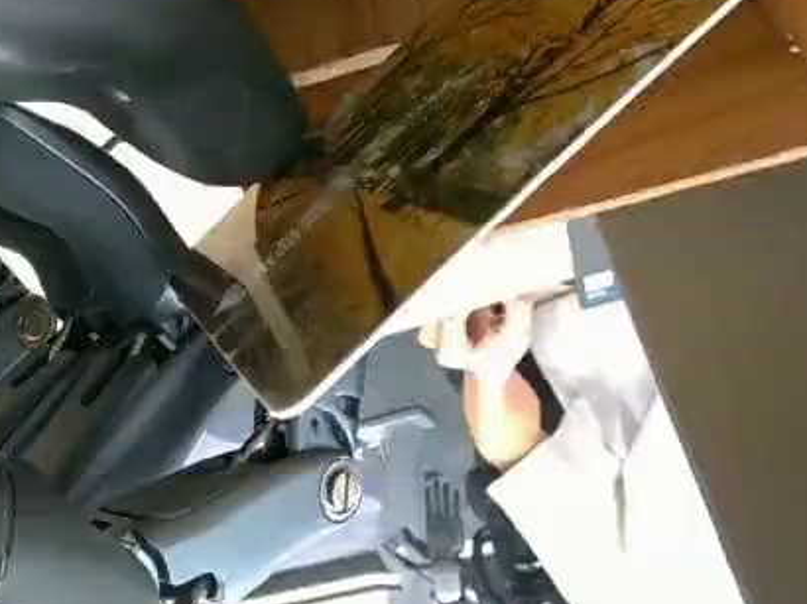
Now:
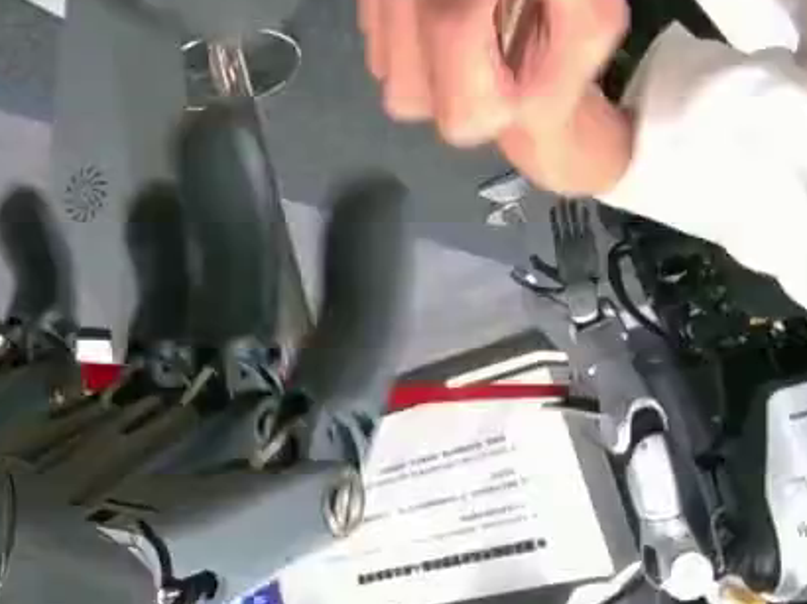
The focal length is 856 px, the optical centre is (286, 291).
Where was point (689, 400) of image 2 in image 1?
out of view
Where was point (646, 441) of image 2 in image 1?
out of view
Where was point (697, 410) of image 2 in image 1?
out of view
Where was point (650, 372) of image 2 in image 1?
out of view
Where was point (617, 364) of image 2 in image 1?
out of view
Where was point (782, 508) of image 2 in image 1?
out of view
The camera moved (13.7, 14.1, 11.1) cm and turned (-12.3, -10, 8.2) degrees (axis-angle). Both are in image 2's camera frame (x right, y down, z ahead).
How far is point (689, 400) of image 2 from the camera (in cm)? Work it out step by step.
Same point in image 1: out of view, so can't triangulate
Estimated depth ≈ 178.1 cm
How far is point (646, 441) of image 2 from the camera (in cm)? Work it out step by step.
Same point in image 1: out of view, so can't triangulate
Estimated depth ≈ 174.6 cm
